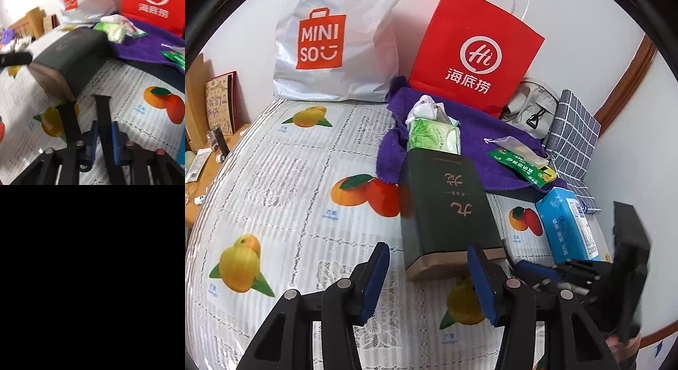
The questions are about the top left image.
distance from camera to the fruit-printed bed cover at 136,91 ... 6 inches.
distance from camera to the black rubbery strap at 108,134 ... 5 inches.
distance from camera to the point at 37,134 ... 5 inches.
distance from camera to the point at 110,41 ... 7 inches.
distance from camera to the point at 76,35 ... 6 inches.
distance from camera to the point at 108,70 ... 7 inches.
